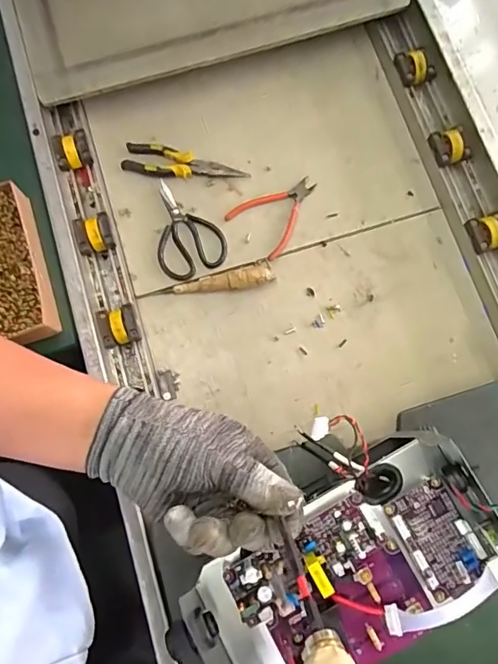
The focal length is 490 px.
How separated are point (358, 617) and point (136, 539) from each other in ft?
0.944

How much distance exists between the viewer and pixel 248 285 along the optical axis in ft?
2.389

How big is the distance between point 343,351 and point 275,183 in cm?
28.7

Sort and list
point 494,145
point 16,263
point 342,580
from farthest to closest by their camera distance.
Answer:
point 494,145 > point 16,263 > point 342,580

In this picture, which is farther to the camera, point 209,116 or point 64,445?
point 209,116

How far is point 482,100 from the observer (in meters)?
0.731

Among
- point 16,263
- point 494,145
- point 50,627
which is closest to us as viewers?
point 50,627

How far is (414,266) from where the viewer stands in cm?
75.5

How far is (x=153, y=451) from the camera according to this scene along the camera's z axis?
1.057 ft

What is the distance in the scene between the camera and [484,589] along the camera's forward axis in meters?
0.385

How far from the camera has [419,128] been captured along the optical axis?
769 millimetres

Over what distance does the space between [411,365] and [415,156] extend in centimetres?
34.3

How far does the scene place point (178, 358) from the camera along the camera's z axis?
709 millimetres

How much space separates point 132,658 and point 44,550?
0.638m

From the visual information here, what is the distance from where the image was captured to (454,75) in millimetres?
748

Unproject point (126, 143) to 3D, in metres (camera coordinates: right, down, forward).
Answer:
(-0.197, -0.304, 0.786)

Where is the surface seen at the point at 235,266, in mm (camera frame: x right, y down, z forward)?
(-22, -102, 754)

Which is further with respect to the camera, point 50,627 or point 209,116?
point 209,116

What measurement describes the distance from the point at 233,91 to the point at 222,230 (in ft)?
0.764

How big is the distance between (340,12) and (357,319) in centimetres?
48.7

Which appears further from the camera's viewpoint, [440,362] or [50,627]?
[440,362]

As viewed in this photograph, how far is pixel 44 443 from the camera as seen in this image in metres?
0.340

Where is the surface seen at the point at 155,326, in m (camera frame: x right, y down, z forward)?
(-0.140, -0.009, 0.725)
